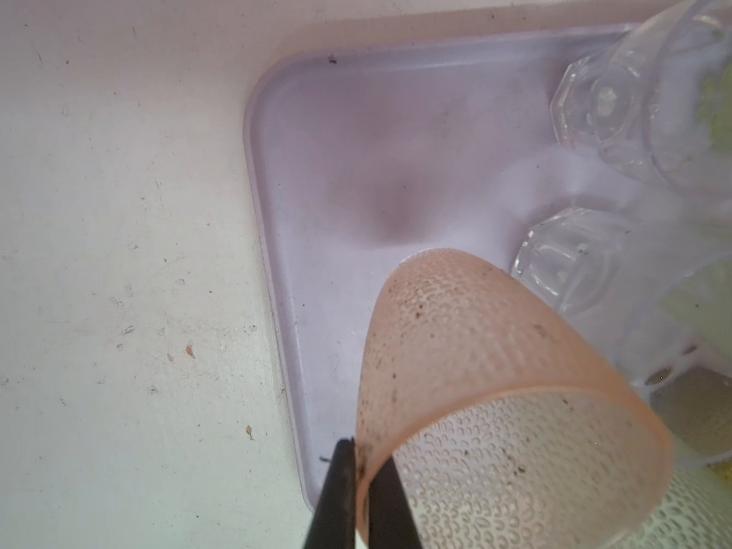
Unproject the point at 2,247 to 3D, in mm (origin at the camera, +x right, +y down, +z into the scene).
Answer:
(-186, -13, 180)

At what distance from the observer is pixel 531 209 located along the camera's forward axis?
0.19 metres

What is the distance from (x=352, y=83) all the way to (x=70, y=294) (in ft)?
0.59

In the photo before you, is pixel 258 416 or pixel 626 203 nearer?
pixel 626 203

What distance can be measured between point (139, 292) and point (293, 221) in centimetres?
9.3

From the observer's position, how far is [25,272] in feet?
0.61

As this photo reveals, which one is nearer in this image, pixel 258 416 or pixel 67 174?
pixel 67 174

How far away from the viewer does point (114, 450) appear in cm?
22.9

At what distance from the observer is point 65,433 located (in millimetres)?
221

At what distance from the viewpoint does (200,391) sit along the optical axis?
0.717 ft

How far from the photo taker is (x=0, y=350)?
0.20 m

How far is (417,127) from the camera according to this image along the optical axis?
0.569 ft

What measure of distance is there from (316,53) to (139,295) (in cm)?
14.8

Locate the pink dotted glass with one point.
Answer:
[471, 367]

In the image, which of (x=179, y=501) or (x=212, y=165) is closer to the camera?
(x=212, y=165)

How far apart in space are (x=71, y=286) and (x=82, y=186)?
5.2cm

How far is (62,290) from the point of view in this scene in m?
0.19

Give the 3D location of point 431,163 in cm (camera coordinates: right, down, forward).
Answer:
(3.3, -5.2, 18.0)
